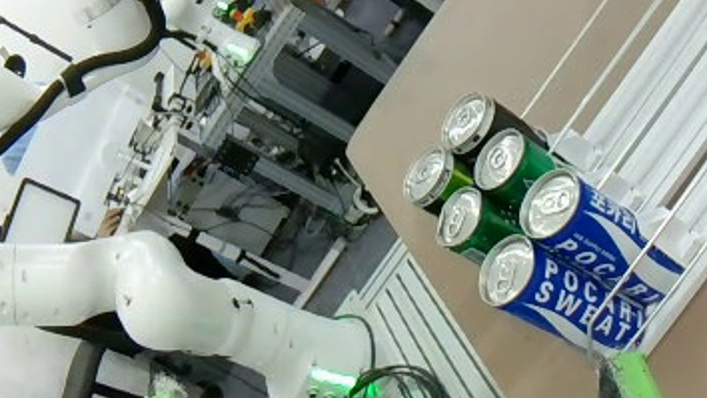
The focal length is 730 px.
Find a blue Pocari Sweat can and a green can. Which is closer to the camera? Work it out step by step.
Blue Pocari Sweat can: at (572, 221), depth ≈ 46.8 cm
Green can: at (514, 163), depth ≈ 54.0 cm
Depths: 46.8 < 54.0
Closer: blue Pocari Sweat can
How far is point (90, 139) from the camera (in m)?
2.522
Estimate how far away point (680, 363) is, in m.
0.515
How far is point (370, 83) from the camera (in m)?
3.101
